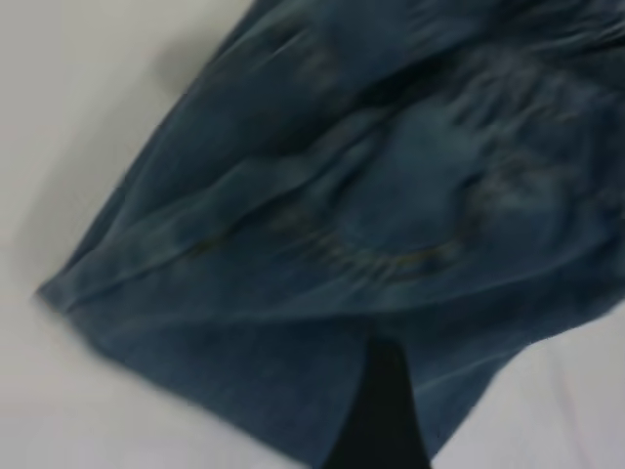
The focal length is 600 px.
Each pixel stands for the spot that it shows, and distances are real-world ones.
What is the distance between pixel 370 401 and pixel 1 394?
350 mm

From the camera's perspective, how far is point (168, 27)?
14.52 inches

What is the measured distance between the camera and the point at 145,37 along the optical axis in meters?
0.37

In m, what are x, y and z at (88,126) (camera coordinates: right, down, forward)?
(-0.141, -0.070, 0.368)

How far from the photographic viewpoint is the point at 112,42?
367 mm

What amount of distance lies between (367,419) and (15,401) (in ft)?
1.15

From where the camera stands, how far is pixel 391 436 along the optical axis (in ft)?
0.29

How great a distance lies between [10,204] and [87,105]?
0.08 meters

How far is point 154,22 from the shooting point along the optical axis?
1.207 ft

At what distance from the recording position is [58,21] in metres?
0.36

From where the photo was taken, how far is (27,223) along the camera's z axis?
14.49 inches

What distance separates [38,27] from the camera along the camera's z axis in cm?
36.3

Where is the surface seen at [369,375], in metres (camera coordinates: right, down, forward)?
(0.009, 0.024, 0.107)

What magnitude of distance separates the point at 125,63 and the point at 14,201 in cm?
10.8

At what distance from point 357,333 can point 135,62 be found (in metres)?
0.21

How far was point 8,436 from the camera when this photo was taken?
0.38 meters

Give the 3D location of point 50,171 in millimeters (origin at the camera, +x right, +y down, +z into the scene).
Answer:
(-164, -43, 368)
